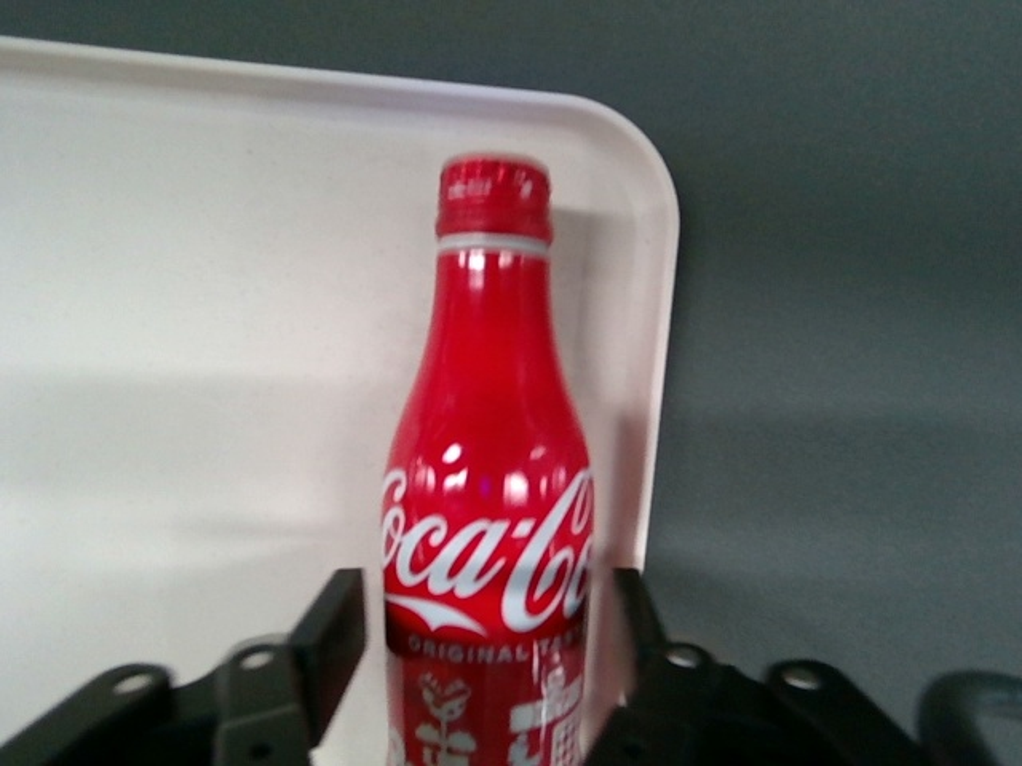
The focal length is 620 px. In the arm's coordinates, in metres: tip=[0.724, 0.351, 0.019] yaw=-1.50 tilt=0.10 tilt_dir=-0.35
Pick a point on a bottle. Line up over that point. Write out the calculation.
Bottle: at (487, 485)
Where the gripper would land: (479, 595)
Offset right in the image ≈ 0.003 m
Offset up in the image ≈ 0.033 m
Image right, in the arm's axes = (cos(yaw), sin(yaw)) = (cos(-1.50), sin(-1.50)) = (0.071, -0.997)
Image up, in the arm's axes = (-sin(yaw), cos(yaw)) = (0.997, 0.071)
Move = offset right × image right + offset up × image up = 0.003 × (0.071, -0.997) + 0.033 × (0.997, 0.071) = (0.033, -0.001) m
Target = tip + move = (0.724, 0.351) + (0.033, -0.001) = (0.757, 0.350) m
Length of the move = √(0.033² + (-0.001)²) = 0.033 m
Lined up before the move (within 0.02 m)? 0.033 ≥ 0.02, so no
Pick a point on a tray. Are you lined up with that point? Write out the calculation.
Tray: at (217, 222)
Where the gripper would land: (479, 595)
Offset right in the image ≈ -0.076 m
Offset up in the image ≈ 0.101 m
Image right, in the arm's axes = (cos(yaw), sin(yaw)) = (cos(-1.50), sin(-1.50)) = (0.071, -0.997)
Image up, in the arm's axes = (-sin(yaw), cos(yaw)) = (0.997, 0.071)
Move = offset right × image right + offset up × image up = -0.076 × (0.071, -0.997) + 0.101 × (0.997, 0.071) = (0.095, 0.083) m
Target = tip + move = (0.724, 0.351) + (0.095, 0.083) = (0.819, 0.434) m
Length of the move = √(0.095² + 0.083²) = 0.126 m
Lined up (within 0.02 m)? 0.126 ≥ 0.02, so no
